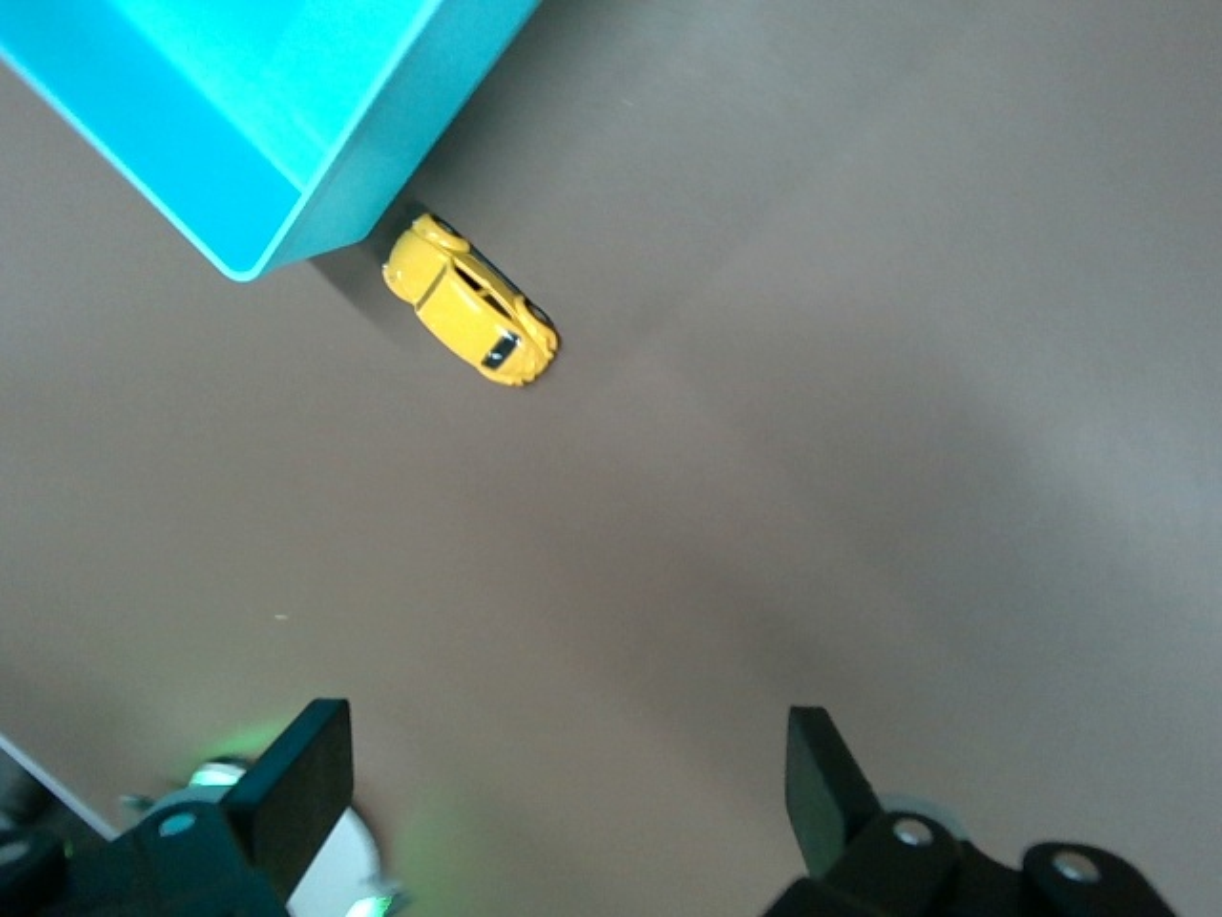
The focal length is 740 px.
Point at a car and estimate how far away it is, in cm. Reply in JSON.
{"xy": [468, 323], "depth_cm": 39.4}
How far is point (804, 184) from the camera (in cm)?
36.6
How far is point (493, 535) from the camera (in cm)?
47.5
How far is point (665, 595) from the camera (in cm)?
46.2
